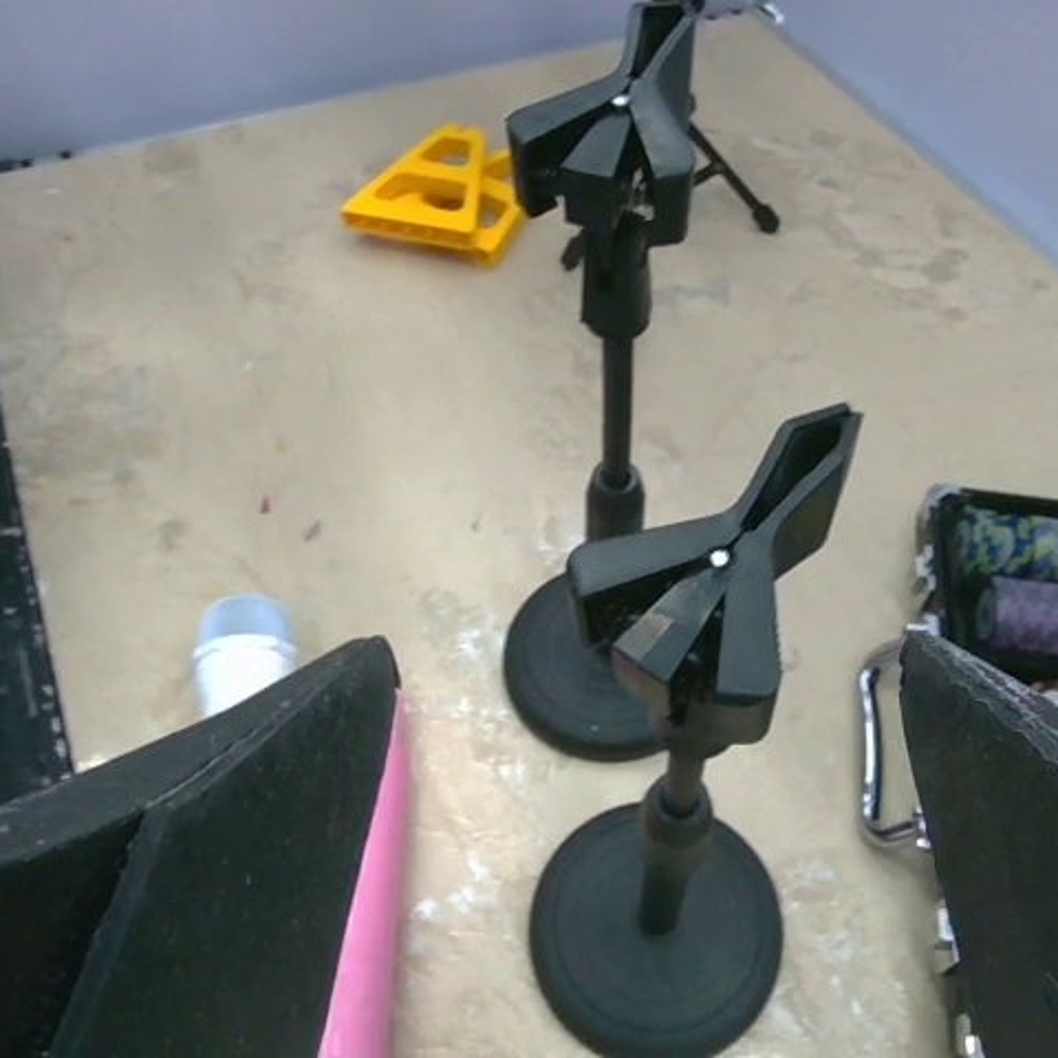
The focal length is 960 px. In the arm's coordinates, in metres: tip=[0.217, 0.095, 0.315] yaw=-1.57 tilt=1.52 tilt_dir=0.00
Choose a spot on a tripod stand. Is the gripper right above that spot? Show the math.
Tripod stand: at (657, 948)
Going straight down, the gripper lands: below the picture
Gap right in the picture ≈ 0.020 m
Gap up in the picture ≈ 0.055 m
Picture right, in the arm's axes = (cos(yaw), sin(yaw)) = (cos(-1.57), sin(-1.57)) = (0.001, -1.000)
Picture up, in the arm's axes = (-sin(yaw), cos(yaw)) = (1.000, 0.001)
Move = gap right · picture right + gap up · picture up = 0.020 · (0.001, -1.000) + 0.055 · (1.000, 0.001) = (0.055, -0.020) m
New position = tip + move = (0.217, 0.095) + (0.055, -0.020) = (0.272, 0.075) m
Distance to move = √(0.055² + (-0.020)²) = 0.059 m
Lined up (within 0.02 m)? 0.059 ≥ 0.02, so no
